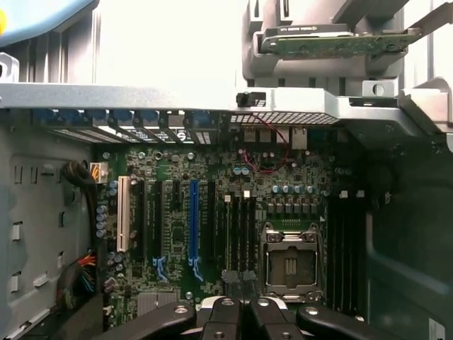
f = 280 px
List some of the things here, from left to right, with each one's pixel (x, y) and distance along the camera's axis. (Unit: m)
black cable bundle: [76, 174]; 0.270 m
black cable bundle: [76, 283]; 0.279 m
white expansion slot: [124, 182]; 0.318 m
black memory slot: [141, 207]; 0.324 m
black memory slot: [158, 221]; 0.329 m
black memory slot: [176, 193]; 0.326 m
green circuit board: [178, 218]; 0.333 m
blue expansion slot: [194, 218]; 0.324 m
black memory slot: [208, 234]; 0.332 m
black memory slot: [234, 235]; 0.332 m
black memory slot: [243, 228]; 0.332 m
thin red wire: [248, 160]; 0.334 m
black memory slot: [251, 211]; 0.333 m
green circuit board: [308, 48]; 0.298 m

